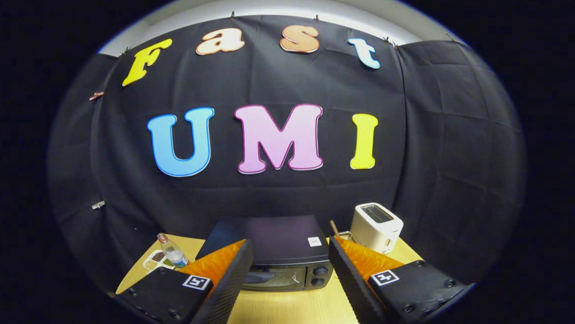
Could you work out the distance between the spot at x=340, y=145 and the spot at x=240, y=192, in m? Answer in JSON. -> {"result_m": 0.494}
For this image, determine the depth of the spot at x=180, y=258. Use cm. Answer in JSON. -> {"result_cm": 32.0}
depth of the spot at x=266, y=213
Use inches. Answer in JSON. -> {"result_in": 27.4}
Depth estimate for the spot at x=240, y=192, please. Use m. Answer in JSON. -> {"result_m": 0.663}
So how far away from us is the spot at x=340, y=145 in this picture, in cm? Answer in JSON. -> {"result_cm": 69.9}
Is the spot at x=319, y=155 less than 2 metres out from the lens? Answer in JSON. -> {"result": true}
